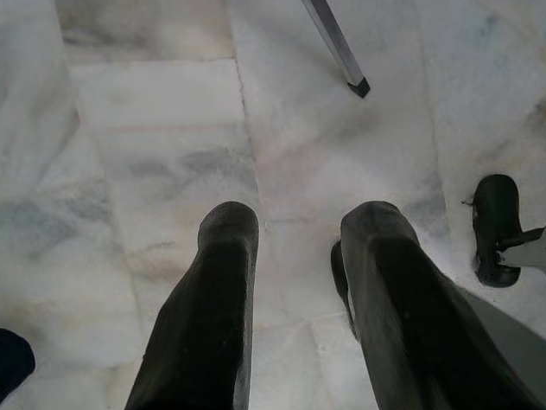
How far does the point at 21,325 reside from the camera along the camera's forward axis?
0.61 metres

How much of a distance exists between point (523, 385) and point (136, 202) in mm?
600

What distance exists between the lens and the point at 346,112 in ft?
1.85

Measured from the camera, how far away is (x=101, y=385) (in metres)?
0.62

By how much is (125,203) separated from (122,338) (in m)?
0.24

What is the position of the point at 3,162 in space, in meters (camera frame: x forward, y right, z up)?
(0.597, -0.467, 0.074)

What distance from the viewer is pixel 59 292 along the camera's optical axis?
1.992 ft

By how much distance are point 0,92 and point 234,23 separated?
417mm

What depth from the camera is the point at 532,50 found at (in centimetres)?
54.7

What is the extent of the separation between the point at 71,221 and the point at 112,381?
294mm

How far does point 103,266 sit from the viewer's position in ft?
1.98

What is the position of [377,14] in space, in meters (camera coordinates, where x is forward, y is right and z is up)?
(0.549, 0.168, 0.303)

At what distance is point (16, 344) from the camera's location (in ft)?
1.93

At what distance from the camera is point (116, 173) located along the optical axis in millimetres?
589

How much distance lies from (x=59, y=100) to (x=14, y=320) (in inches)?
15.60

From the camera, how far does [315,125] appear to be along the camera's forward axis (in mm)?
568

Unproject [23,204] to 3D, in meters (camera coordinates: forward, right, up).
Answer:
(0.600, -0.435, 0.001)

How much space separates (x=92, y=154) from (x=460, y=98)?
24.33 inches
